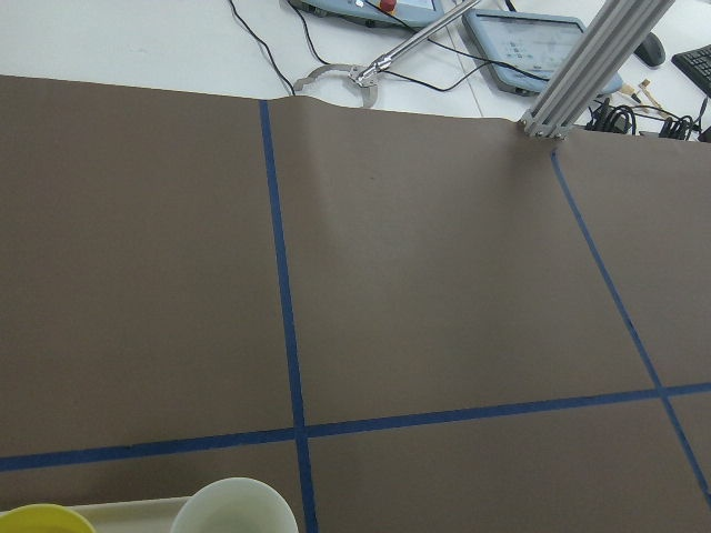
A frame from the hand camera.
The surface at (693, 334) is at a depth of 24.5 inches.
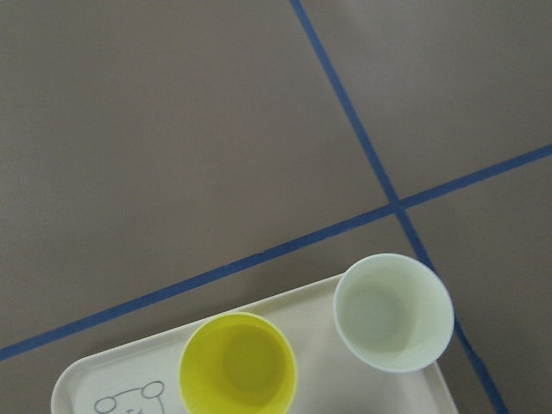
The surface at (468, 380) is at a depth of 12.8 inches.
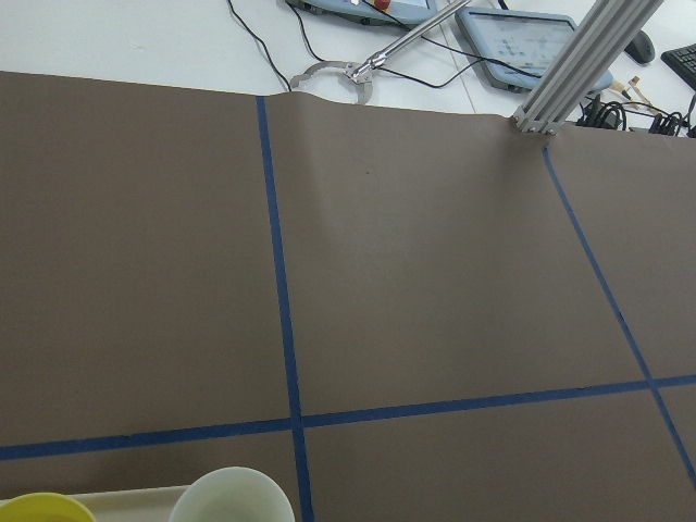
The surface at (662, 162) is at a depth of 31.1 inches.
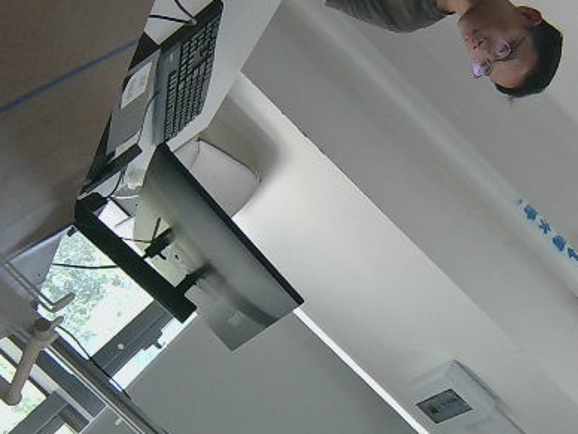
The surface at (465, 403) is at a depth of 102.7 inches.
